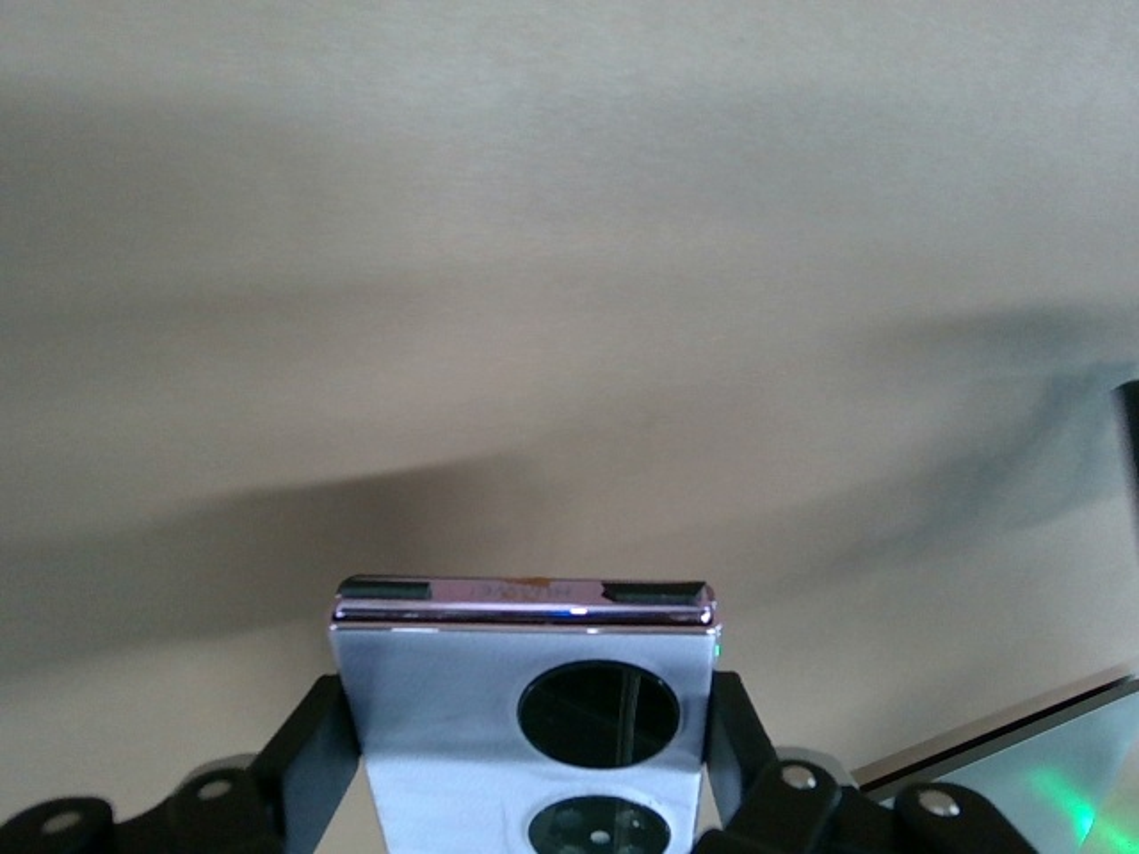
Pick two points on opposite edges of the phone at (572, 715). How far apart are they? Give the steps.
Physical size ≈ 7.1 cm
Edges: (353, 715), (705, 715)
Size in the image = 705 - 353 = 352 px
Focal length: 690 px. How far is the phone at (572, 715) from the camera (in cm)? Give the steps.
Depth = focal length × physical size / size in the image = 690 × 7.1 / 352 = 13.9 cm
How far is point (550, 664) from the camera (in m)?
0.130
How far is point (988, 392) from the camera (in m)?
0.292
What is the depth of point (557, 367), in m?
0.209
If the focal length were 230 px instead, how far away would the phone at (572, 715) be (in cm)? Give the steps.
Depth = focal length × physical size / size in the image = 230 × 7.1 / 352 = 4.6 cm
